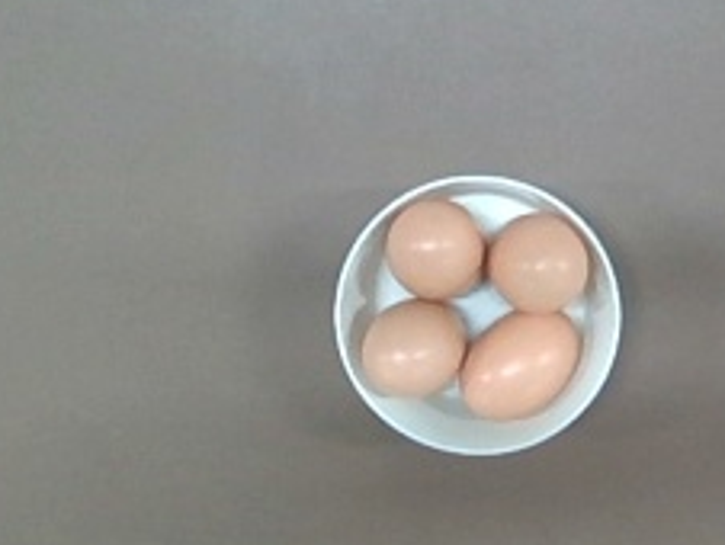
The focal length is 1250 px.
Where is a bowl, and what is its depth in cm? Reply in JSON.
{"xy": [437, 421], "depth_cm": 52.9}
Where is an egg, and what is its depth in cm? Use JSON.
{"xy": [524, 360], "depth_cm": 51.7}
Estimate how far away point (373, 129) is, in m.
0.552
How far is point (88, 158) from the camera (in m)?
0.554
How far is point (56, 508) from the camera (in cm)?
57.6
